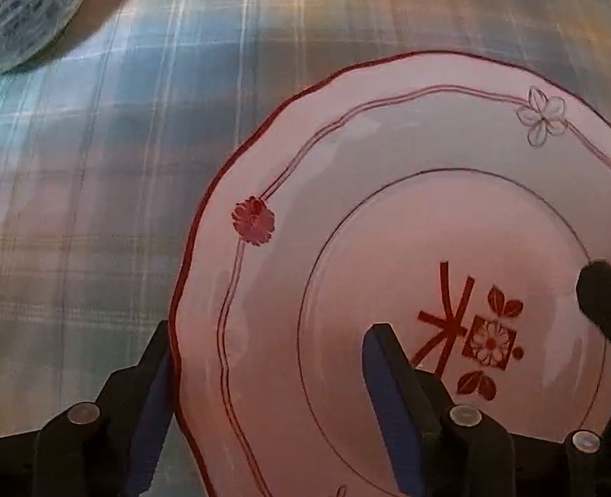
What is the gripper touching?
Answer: Possibly the plate's edge; it's hard to tell.
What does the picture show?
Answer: A white plate with a red rim and red floral designs sits on a plaid cloth, with dark gripper fingers in front of it.
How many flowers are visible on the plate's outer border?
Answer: There are two flowers visible on the border.
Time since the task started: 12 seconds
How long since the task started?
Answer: It has been 12 seconds since the task started.
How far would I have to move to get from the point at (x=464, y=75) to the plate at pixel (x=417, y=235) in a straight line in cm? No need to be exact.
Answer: 6
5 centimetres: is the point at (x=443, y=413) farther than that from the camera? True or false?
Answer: True
